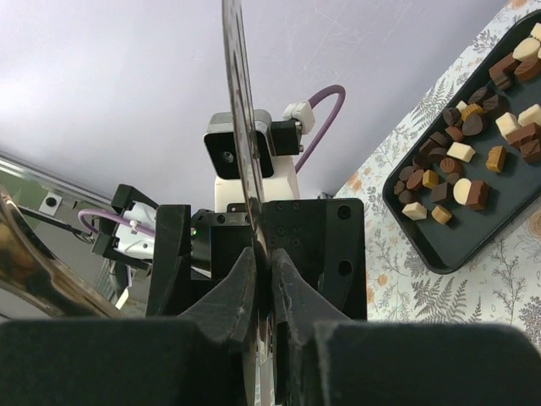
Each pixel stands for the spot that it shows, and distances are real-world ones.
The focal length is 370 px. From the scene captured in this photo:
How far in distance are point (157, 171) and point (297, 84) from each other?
389 mm

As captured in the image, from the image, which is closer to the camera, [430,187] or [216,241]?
[216,241]

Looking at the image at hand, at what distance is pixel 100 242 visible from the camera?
0.420 m

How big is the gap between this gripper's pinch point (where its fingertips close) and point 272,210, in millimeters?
84

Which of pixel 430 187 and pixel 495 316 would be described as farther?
pixel 430 187

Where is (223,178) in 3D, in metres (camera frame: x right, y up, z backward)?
(-0.033, 0.018, -0.258)

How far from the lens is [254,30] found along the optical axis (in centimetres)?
67.0

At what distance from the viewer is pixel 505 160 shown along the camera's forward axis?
1.558ft

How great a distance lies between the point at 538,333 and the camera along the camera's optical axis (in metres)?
0.359

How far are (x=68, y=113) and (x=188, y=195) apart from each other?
1.056 ft

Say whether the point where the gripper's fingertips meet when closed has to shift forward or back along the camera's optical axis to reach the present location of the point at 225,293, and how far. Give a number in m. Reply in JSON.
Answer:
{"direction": "back", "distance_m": 0.058}

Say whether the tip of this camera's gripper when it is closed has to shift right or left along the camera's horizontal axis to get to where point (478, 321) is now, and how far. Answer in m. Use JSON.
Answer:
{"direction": "right", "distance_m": 0.241}

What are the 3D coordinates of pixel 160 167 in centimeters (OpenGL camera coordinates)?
(-26.3, 8.3, -86.9)

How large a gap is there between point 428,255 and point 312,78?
409mm

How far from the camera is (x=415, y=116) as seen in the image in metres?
0.693

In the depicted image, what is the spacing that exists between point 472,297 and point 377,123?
45.0 cm

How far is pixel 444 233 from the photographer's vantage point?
0.516 metres

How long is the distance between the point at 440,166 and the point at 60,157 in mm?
817

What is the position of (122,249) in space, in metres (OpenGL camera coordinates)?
(-0.174, -0.055, -0.428)

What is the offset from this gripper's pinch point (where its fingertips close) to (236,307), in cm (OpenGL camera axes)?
(-0.6, -0.4, 6.6)

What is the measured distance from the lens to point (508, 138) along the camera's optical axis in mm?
463

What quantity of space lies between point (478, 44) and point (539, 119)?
0.245m

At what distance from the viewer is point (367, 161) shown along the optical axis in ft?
2.552

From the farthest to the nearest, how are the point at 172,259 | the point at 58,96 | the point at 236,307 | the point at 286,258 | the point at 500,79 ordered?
the point at 58,96 > the point at 500,79 > the point at 172,259 > the point at 286,258 > the point at 236,307

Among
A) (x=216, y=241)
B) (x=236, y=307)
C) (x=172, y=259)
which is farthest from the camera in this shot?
(x=216, y=241)

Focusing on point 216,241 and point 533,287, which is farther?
point 533,287

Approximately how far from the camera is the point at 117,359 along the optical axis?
31mm
